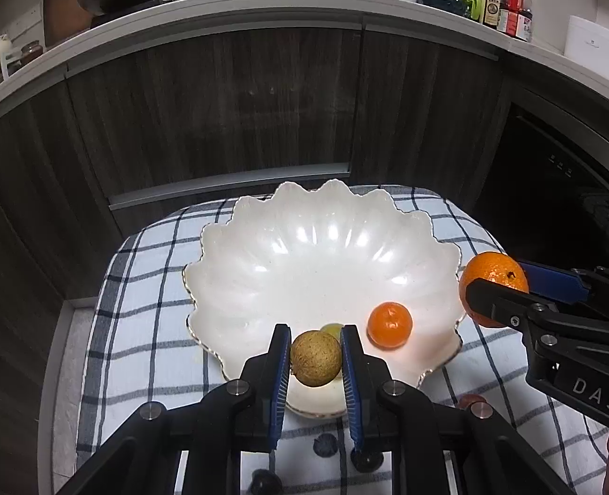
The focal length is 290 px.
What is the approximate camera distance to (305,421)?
227 mm

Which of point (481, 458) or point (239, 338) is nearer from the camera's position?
point (481, 458)

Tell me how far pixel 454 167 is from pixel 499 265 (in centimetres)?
67.1

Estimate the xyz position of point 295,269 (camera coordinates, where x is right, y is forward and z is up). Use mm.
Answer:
(-11, 350, -27)

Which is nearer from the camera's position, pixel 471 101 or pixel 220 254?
pixel 220 254

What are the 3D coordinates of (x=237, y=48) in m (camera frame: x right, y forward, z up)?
(-0.123, 0.423, 0.358)

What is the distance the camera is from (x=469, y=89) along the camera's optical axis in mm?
529

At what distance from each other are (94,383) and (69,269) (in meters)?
0.673

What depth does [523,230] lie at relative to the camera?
57.3cm

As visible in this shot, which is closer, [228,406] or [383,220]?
[228,406]

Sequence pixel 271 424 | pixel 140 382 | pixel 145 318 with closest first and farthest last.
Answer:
pixel 271 424 < pixel 140 382 < pixel 145 318

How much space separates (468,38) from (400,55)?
18.1cm

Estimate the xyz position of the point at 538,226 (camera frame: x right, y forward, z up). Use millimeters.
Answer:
(552, 521, 57)

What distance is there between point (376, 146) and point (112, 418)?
680 millimetres

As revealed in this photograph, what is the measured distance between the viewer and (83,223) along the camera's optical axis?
590 millimetres

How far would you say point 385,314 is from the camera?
0.264 m

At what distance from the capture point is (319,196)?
14.73 inches

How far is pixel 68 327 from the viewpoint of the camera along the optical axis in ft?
2.511

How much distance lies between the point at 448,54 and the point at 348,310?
1.887ft

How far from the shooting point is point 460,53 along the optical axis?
0.465 metres

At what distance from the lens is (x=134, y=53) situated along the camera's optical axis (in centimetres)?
37.3

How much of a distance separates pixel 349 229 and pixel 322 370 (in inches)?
11.17

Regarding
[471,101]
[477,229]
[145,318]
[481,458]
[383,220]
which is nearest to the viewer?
[481,458]
